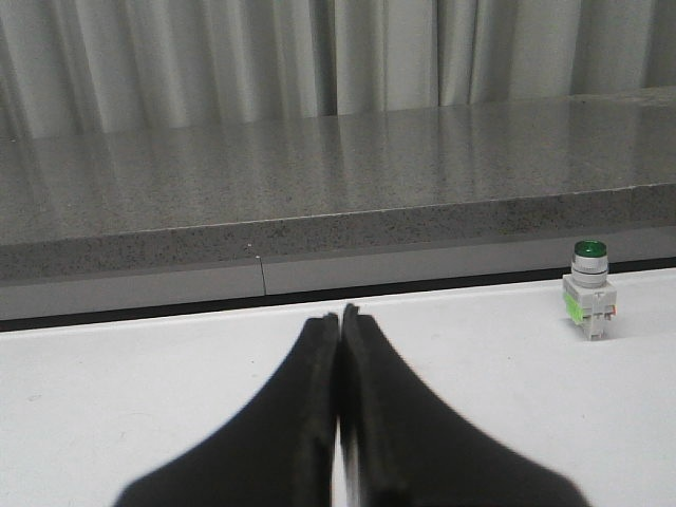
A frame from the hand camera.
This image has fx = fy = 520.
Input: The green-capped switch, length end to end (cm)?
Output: 8.3
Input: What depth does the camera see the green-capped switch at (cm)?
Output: 43.2
